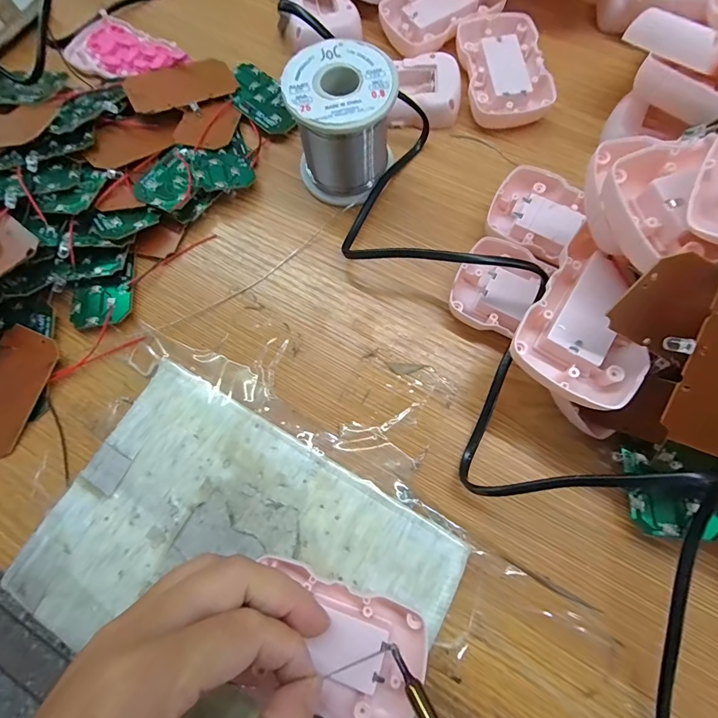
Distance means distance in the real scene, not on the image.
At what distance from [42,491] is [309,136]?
0.253 metres

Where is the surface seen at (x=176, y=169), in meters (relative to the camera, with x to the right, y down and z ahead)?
(-0.121, -0.126, 0.268)

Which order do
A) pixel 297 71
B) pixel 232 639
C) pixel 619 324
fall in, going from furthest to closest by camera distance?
pixel 297 71, pixel 619 324, pixel 232 639

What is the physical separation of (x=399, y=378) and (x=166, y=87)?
26.4cm

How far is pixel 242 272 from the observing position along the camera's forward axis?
25.9 cm

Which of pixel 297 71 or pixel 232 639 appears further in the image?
pixel 297 71

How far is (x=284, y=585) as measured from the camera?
164 mm

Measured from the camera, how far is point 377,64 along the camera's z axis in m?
0.220

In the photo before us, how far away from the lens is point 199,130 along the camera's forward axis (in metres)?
0.279

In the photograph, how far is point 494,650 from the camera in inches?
7.65

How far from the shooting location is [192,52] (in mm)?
321

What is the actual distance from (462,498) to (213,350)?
167 mm

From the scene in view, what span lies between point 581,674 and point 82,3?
620 millimetres

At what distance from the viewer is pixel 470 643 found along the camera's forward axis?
0.195m

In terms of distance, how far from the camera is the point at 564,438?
222 mm

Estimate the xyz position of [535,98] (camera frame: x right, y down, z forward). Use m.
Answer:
(0.119, -0.176, 0.272)

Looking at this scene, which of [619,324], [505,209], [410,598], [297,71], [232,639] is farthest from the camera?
[505,209]

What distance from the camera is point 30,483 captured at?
8.87 inches

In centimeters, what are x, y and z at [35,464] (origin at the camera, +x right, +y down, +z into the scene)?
(-18.5, 6.0, 23.0)

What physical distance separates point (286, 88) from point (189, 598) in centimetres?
24.5

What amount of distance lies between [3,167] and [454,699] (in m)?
0.398

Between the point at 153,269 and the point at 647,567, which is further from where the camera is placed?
the point at 153,269

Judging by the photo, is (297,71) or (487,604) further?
(297,71)
